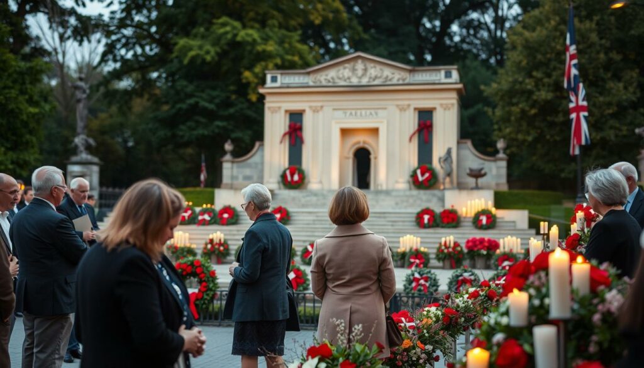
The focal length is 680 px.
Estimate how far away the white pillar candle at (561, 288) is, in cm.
270.5
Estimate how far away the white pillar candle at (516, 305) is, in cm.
289.8
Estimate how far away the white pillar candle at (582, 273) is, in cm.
295.7
